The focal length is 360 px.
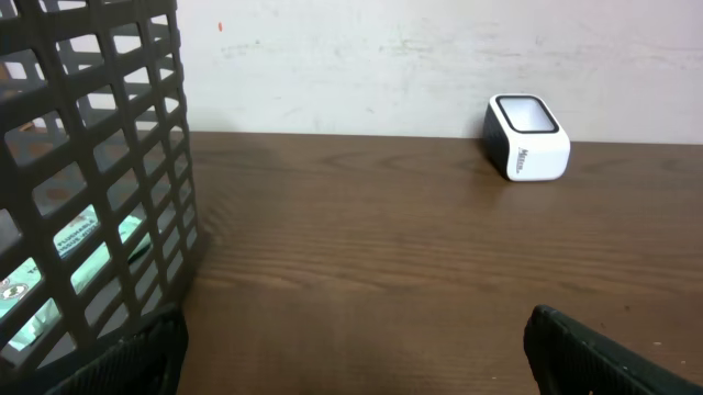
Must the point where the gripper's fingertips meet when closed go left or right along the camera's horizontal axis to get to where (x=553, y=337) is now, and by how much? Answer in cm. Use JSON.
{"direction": "right", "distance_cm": 4.8}

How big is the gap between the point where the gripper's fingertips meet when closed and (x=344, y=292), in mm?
229

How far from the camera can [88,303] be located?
0.166 m

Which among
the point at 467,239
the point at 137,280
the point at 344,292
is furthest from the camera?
the point at 467,239

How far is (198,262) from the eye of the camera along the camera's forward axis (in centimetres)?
34.5

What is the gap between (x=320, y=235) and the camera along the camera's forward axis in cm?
38.4

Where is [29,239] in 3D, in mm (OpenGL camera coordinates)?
(-119, -15, -130)

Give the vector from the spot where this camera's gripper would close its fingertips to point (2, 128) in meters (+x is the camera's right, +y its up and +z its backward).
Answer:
(-0.113, 0.056, -0.020)

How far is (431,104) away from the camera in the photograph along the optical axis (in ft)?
1.974

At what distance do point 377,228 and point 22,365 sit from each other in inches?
11.99

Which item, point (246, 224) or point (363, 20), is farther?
point (363, 20)

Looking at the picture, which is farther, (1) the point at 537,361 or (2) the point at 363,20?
(2) the point at 363,20

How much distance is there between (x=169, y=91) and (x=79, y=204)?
0.113 meters

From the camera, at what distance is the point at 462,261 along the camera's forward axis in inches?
13.94

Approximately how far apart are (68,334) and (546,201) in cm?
47.6

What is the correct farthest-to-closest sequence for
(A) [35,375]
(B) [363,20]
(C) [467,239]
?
(B) [363,20] > (C) [467,239] > (A) [35,375]

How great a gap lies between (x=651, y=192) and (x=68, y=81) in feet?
2.013

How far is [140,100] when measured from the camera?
19.9 cm

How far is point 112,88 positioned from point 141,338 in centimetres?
14.6

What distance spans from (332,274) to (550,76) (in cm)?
50.3

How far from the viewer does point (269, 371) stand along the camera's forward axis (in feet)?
0.837

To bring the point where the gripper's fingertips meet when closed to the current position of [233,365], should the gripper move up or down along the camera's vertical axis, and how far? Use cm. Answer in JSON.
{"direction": "down", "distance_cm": 8.9}

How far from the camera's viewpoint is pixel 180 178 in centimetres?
26.6

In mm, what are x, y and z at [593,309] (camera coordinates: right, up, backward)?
(208, -97, -306)

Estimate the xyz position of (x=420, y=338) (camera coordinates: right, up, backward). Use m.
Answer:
(0.052, -0.111, -0.281)

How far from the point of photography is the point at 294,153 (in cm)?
55.0
